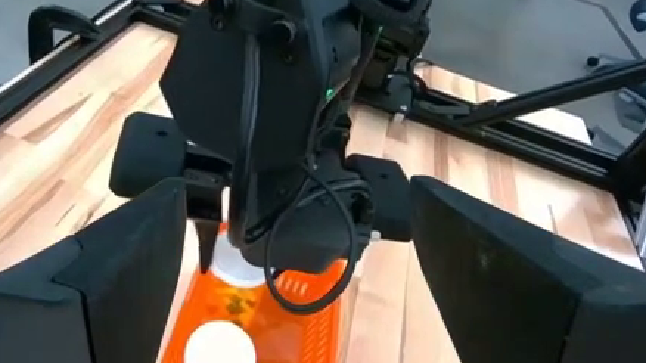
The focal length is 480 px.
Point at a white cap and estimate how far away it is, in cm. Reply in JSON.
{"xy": [220, 347], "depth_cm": 30.4}
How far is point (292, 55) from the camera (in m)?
0.158
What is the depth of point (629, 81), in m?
0.560
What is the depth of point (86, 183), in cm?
46.9
